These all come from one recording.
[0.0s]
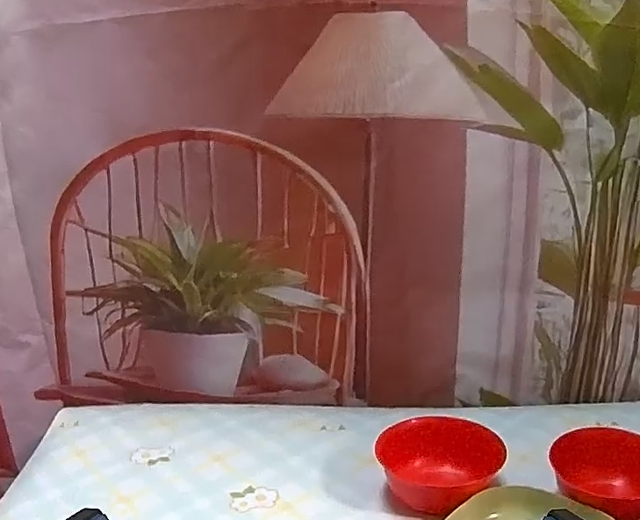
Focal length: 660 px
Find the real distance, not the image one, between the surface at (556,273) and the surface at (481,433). Roughly 26.7 cm
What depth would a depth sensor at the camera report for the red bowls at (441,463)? Roughly 59.9 cm
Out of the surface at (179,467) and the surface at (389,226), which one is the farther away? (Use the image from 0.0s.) The surface at (389,226)
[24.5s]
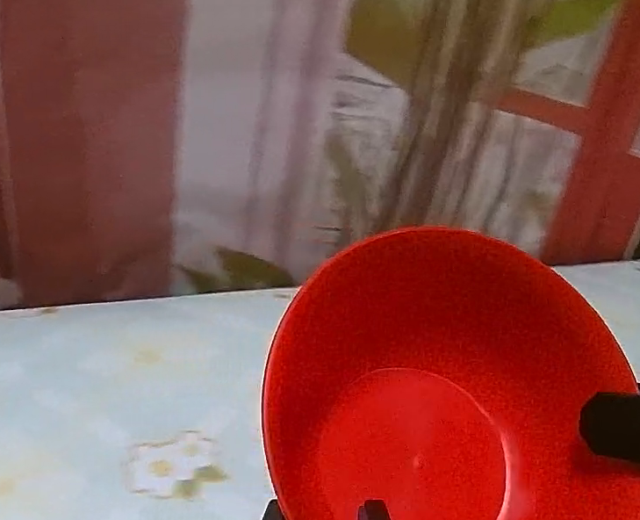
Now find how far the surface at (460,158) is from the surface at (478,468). Roughly 29.5 cm
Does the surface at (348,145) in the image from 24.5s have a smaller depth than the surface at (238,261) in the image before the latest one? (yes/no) Yes
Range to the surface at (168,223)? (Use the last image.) Roughly 44.1 cm
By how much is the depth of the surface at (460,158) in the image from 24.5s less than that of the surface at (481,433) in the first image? 13.1 cm
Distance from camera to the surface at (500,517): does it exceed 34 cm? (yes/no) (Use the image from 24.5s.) No
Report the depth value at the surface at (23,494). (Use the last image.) Roughly 26.0 cm
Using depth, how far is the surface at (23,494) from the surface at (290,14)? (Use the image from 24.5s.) Roughly 29.5 cm
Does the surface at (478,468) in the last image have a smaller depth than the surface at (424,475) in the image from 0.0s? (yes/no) Yes
